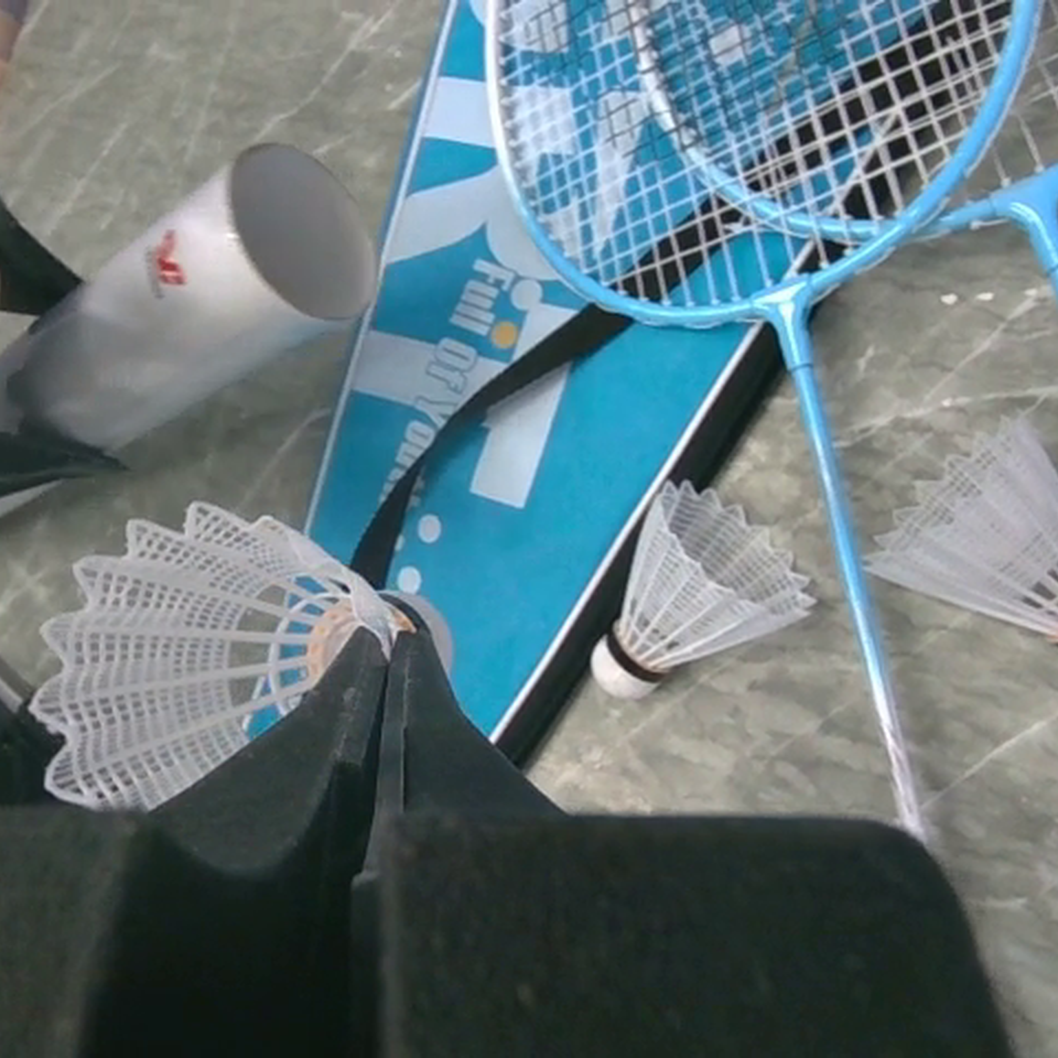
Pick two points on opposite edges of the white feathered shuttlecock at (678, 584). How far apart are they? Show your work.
Real size ≈ 5.1 cm
Opposite edges: (646, 519), (712, 653)
Size in the image = sqrt((712 - 646)^2 + (653 - 519)^2) = 149 px
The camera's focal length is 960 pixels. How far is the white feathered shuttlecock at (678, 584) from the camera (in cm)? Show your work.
Distance = focal length * real size / size in the image = 960 * 5.1 / 149 = 32.9 cm
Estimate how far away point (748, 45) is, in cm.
35.0
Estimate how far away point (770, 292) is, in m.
0.33
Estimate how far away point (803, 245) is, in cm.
33.8
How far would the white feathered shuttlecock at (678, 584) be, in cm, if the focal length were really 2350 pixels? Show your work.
Distance = focal length * real size / size in the image = 2350 * 5.1 / 149 = 80.4 cm
